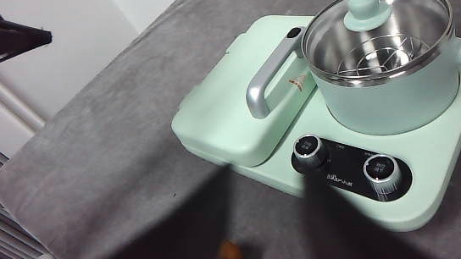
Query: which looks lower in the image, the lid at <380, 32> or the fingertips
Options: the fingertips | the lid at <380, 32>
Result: the fingertips
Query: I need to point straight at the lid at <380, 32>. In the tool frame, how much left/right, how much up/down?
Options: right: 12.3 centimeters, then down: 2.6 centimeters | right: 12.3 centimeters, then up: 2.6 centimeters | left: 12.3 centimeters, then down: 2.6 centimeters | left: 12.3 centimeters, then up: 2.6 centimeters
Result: right: 12.3 centimeters, then down: 2.6 centimeters
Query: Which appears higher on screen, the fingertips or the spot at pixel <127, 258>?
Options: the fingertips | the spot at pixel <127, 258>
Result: the fingertips
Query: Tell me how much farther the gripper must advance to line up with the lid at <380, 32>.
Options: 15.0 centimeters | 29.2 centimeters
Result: 29.2 centimeters
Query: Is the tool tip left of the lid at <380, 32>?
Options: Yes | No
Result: Yes
